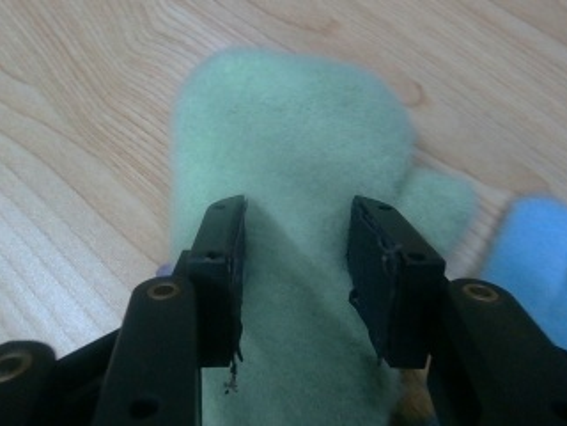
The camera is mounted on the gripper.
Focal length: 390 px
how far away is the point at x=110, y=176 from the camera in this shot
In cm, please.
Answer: 12.5 cm
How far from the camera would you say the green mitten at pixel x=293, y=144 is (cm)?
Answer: 9.4 cm
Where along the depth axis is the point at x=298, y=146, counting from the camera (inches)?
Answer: 3.7 in
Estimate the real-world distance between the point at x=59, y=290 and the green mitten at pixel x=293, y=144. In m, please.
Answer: 0.085 m
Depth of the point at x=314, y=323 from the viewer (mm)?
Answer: 87 mm
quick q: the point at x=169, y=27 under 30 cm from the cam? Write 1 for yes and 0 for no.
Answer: 1
